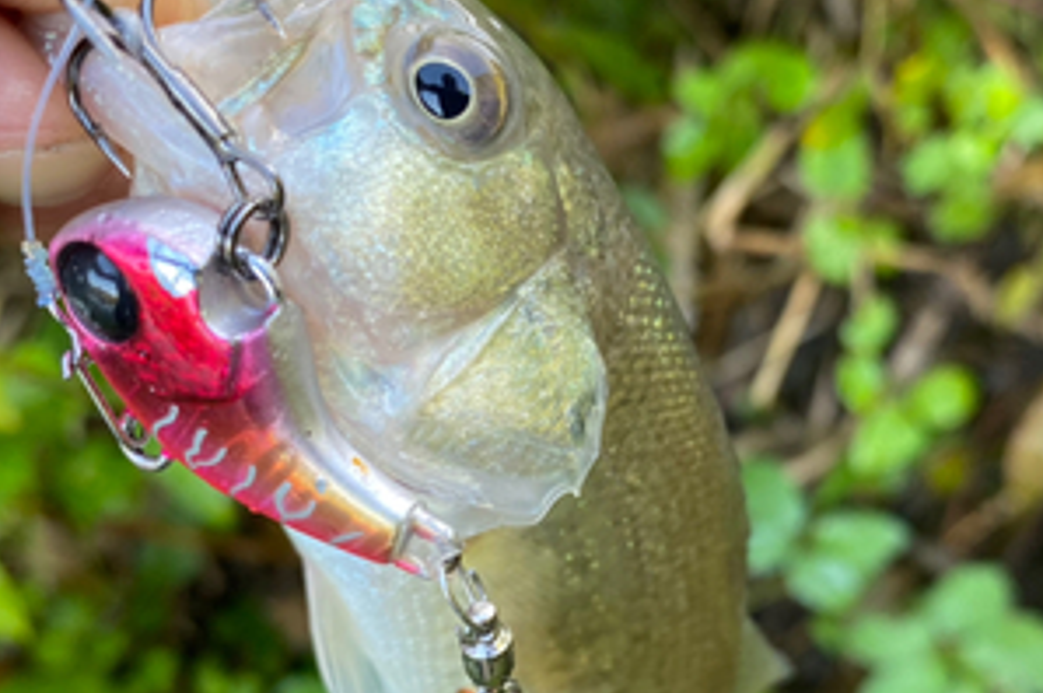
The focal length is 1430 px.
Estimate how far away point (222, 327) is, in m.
0.101
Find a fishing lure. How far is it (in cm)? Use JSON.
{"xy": [257, 383], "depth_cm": 10.4}
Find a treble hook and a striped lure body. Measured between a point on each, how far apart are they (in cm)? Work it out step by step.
Treble hook: pixel (183, 103), depth ≈ 10.2 cm
Striped lure body: pixel (222, 376), depth ≈ 10.2 cm
Gap in the image plane ≈ 2.0 cm
Depth gap = 10.2 - 10.2 = 0.0 cm
Total distance = sqrt(gap in the image plane^2 + depth gap^2) = sqrt(2.0^2 + 0.0^2) = 2.0 cm
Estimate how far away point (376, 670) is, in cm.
14.8
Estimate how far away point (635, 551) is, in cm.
14.1
